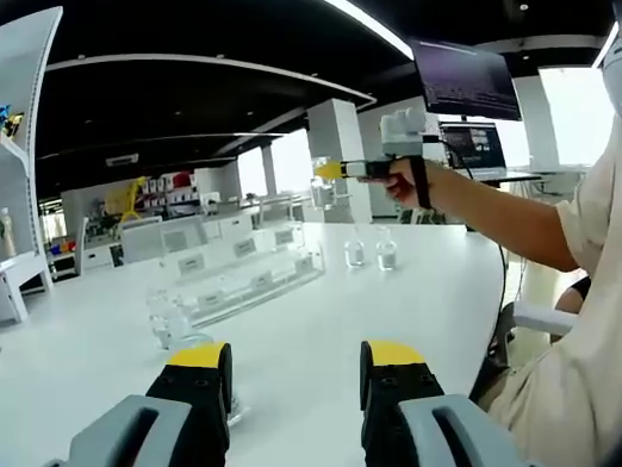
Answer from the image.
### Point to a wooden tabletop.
not in view

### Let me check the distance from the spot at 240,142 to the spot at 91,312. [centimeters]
543.7 cm

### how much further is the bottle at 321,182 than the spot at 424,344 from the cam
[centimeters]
16.0 cm

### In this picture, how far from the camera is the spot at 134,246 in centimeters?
98.8 cm

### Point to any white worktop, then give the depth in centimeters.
381,312, 37.0 cm

